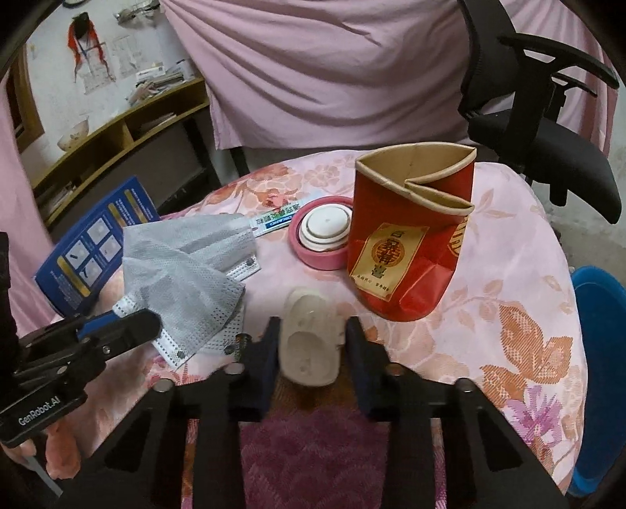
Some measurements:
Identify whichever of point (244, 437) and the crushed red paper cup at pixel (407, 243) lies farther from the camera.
the crushed red paper cup at pixel (407, 243)
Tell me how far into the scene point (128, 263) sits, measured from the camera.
4.5 inches
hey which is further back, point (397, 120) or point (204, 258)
point (397, 120)
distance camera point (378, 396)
2.7 inches
